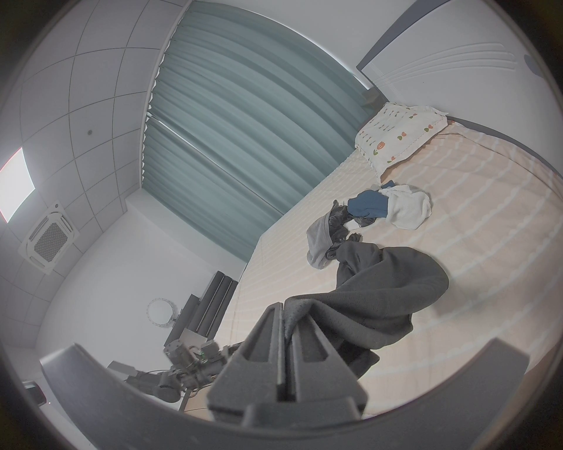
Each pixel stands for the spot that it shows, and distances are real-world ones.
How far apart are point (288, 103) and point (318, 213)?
111.6 cm

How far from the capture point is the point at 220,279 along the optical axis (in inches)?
106.47

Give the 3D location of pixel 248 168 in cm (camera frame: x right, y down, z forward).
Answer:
(-39.6, -69.7, 175.6)

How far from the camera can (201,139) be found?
1.614 meters

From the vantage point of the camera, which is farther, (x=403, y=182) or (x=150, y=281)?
(x=150, y=281)

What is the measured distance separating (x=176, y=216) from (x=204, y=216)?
0.810 metres

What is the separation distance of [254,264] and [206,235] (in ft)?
6.364

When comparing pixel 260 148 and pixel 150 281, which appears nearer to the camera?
pixel 260 148

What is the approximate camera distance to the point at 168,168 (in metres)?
2.001

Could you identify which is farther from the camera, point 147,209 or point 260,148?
point 147,209

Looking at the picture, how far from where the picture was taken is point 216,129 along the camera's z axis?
150.5 centimetres

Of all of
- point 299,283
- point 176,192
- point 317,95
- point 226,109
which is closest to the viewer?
point 299,283

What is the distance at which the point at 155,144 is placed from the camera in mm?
1754

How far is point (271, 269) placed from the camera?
105.3 centimetres

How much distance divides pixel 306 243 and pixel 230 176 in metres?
1.494

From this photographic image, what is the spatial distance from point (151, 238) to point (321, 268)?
10.740ft

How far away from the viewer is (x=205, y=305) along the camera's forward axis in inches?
89.77

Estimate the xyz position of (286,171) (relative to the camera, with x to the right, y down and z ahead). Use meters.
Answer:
(0.064, -0.620, 1.681)

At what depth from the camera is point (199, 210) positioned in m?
2.466

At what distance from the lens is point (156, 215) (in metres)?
2.470

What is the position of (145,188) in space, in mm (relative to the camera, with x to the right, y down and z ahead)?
(-2881, -778, 2504)

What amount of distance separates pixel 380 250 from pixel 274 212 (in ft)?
5.800

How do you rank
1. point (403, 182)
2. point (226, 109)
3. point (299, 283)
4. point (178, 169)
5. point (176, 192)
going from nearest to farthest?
point (403, 182)
point (299, 283)
point (226, 109)
point (178, 169)
point (176, 192)
